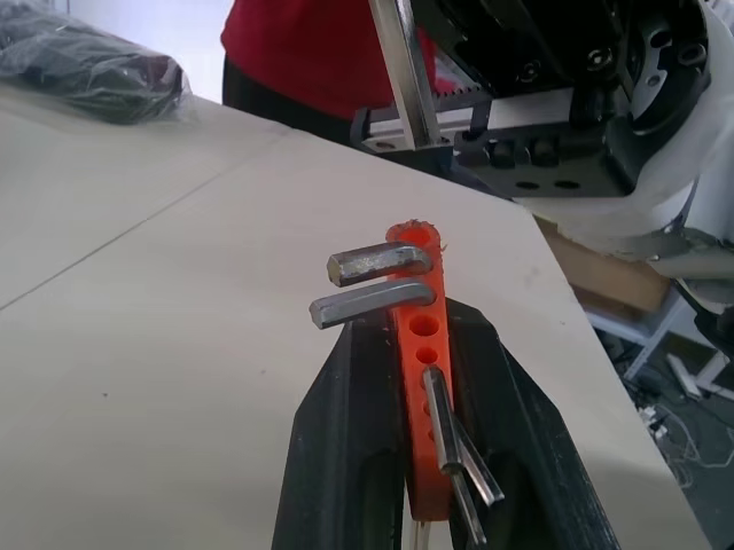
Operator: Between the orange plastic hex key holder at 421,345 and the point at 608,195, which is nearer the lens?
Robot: The orange plastic hex key holder at 421,345
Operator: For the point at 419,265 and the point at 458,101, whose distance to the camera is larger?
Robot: The point at 458,101
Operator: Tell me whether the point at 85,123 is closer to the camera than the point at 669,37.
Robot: No
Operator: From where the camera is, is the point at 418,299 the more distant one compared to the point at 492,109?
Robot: No
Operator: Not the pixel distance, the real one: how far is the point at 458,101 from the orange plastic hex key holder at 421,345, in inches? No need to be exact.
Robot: 3 in
